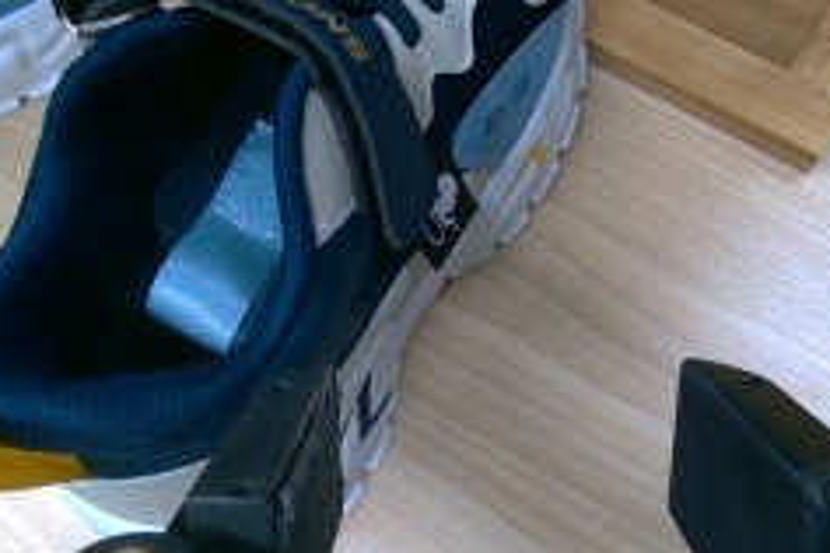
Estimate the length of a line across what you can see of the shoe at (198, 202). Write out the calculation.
Real size: about 9.3 cm
Edge pixels: (48, 116), (412, 325)
Size in pixels = sqrt((412 - 48)^2 + (325 - 116)^2) = 420 px
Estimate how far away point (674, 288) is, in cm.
21.7
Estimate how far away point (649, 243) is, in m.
0.221
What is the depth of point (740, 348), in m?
0.211
